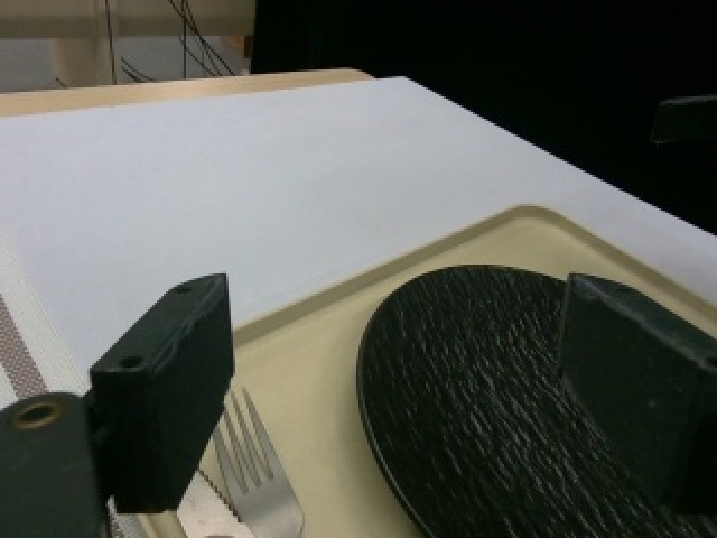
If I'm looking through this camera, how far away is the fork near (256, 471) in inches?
8.1

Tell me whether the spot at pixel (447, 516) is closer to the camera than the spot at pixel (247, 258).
yes

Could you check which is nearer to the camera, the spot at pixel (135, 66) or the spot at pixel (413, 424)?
spot at pixel (413, 424)

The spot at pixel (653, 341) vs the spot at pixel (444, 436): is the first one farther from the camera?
no

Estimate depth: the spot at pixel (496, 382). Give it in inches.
10.3

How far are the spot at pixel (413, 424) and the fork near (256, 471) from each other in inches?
2.8

